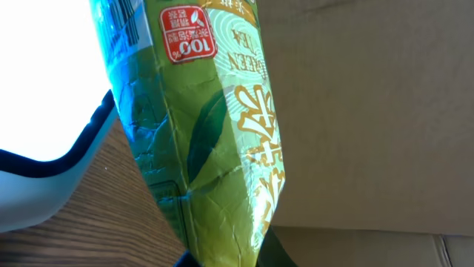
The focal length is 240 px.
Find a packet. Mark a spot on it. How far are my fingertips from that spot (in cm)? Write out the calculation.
Where the fingertips would meet: at (234, 220), depth ≈ 9.5 cm
Packet: at (181, 44), depth ≈ 6.8 cm
Ahead = object depth - fingertip depth = 6.8 - 9.5 = -2.7 cm
Right of the fingertips ≈ -1.5 cm
Down from the fingertips ≈ -6.0 cm
Straight-line distance = √(ahead² + right² + down²) = √((-2.7)² + (-1.5)² + (-6.0)²) = 6.7 cm
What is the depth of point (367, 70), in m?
0.228
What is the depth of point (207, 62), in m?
0.069
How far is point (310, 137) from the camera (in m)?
0.340
